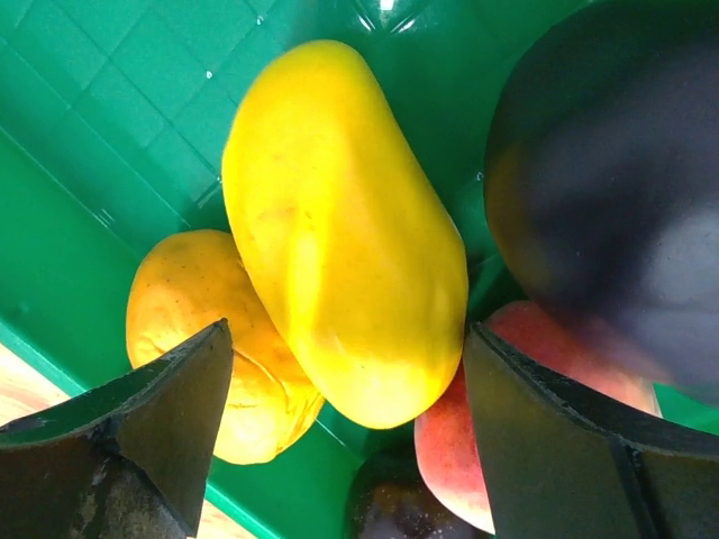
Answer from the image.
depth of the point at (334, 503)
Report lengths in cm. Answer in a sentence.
The depth is 22.4 cm.

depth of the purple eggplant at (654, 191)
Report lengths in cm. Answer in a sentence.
The depth is 9.2 cm.

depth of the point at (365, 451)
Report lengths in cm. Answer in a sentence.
The depth is 24.3 cm.

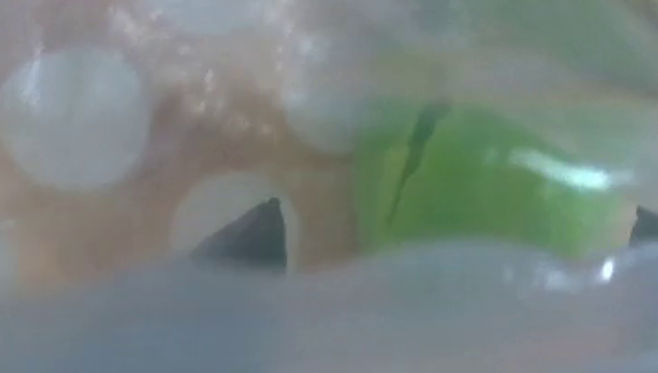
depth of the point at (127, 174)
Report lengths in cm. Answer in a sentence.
The depth is 18.1 cm.

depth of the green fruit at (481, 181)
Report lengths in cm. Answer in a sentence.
The depth is 19.1 cm.

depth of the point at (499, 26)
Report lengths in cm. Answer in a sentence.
The depth is 19.7 cm.

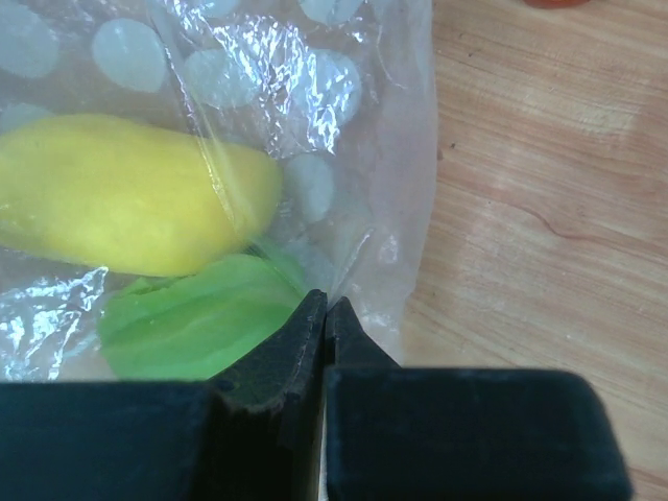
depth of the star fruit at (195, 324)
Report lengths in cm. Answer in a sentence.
The depth is 17.6 cm.

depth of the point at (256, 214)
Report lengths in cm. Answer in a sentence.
The depth is 17.7 cm.

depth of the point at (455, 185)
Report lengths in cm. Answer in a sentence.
The depth is 18.2 cm.

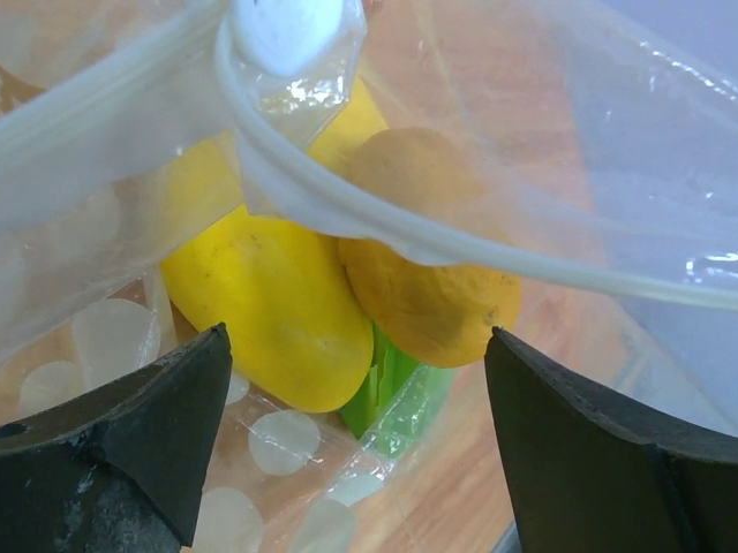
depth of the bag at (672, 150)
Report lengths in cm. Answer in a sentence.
The depth is 49.3 cm.

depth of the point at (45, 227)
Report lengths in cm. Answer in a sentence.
The depth is 16.4 cm.

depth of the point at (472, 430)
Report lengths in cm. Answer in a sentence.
The depth is 32.5 cm.

